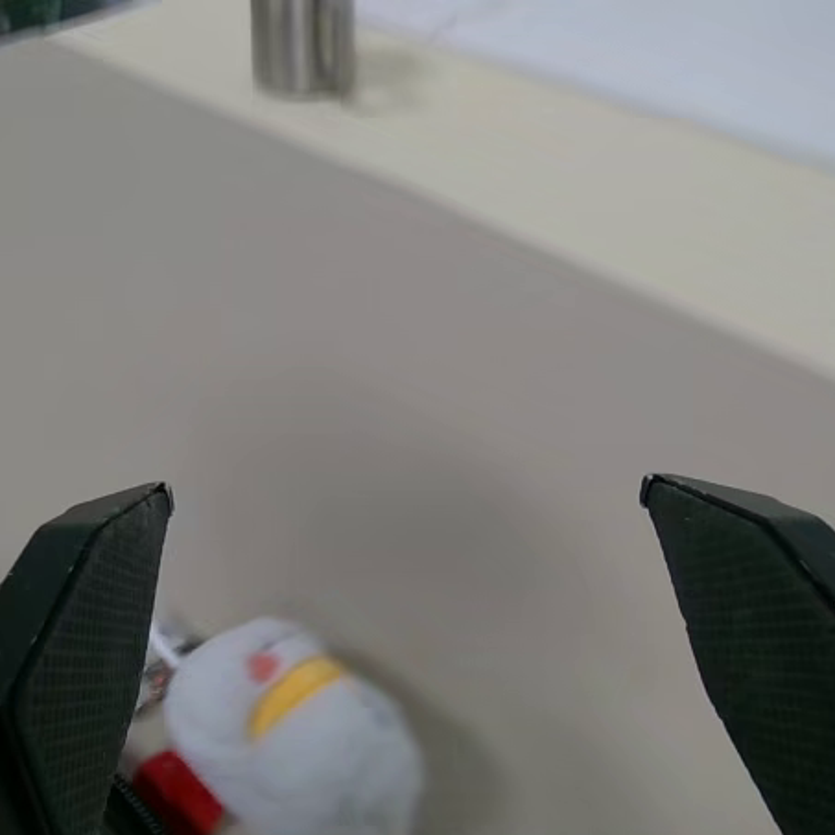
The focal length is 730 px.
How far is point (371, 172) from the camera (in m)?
0.499
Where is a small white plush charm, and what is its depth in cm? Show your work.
Location: (299, 745)
Edges: (235, 814), (362, 681)
Apparent size = sqrt((362 - 235)^2 + (814 - 681)^2) = 184 px
Actual size: about 4.8 cm
Depth = focal length * actual size / apparent size = 730 * 4.8 / 184 = 19.0 cm
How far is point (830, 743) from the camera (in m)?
0.067
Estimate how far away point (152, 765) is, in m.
0.220
